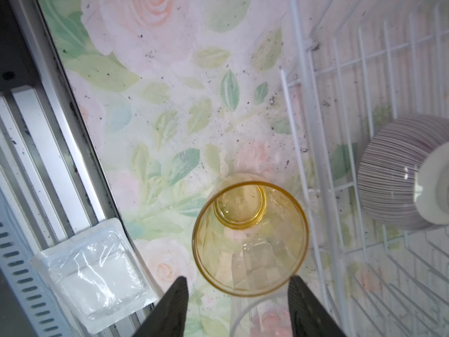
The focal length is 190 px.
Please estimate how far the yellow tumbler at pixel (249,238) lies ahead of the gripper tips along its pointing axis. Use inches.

4.6 in.

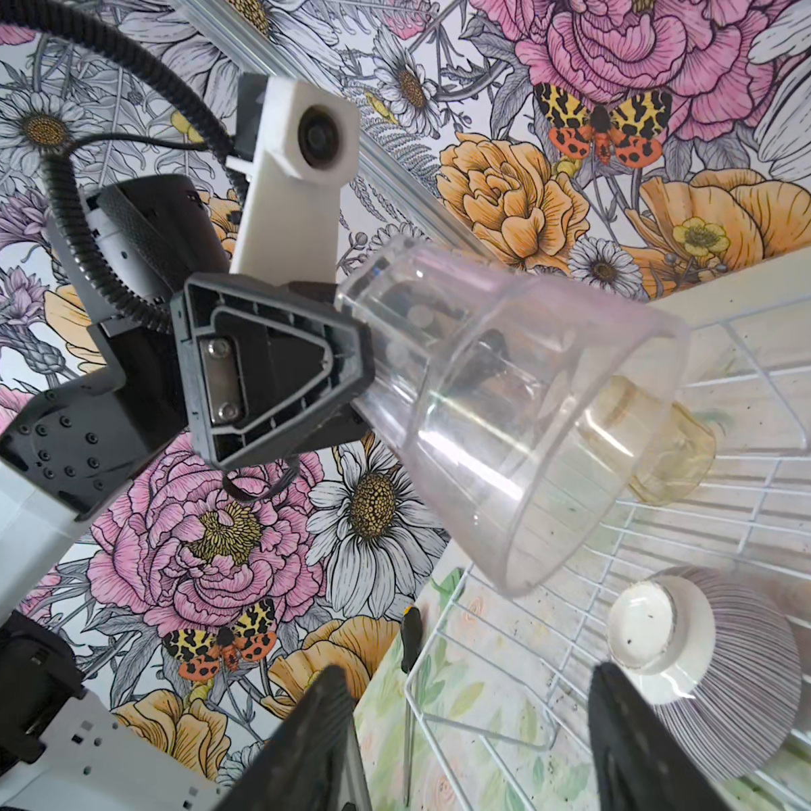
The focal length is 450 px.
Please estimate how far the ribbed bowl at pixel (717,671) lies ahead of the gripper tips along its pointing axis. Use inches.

3.6 in.

